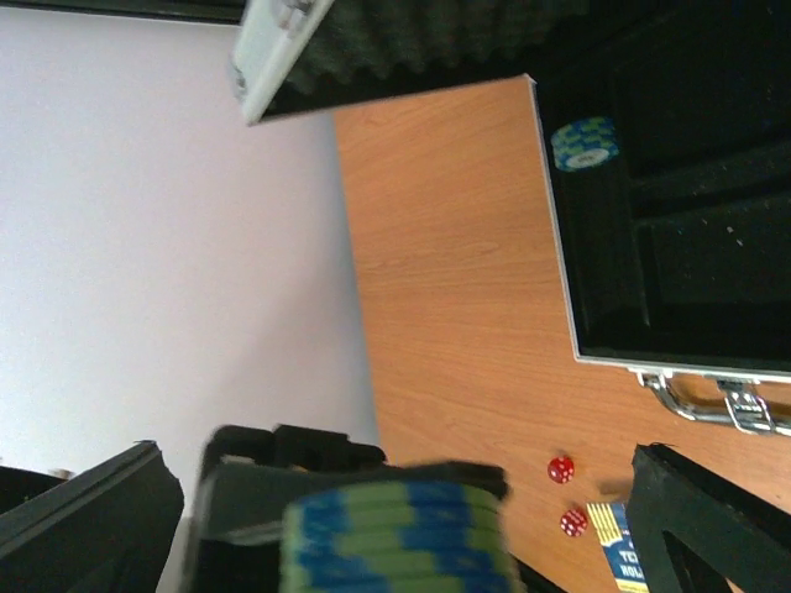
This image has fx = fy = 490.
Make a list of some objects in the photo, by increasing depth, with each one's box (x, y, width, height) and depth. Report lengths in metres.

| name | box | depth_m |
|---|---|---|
| black case | [235, 0, 556, 436] | 0.294 |
| blue yellow card box | [587, 503, 62, 90] | 0.363 |
| red die | [560, 508, 28, 29] | 0.408 |
| red die | [548, 456, 27, 28] | 0.409 |

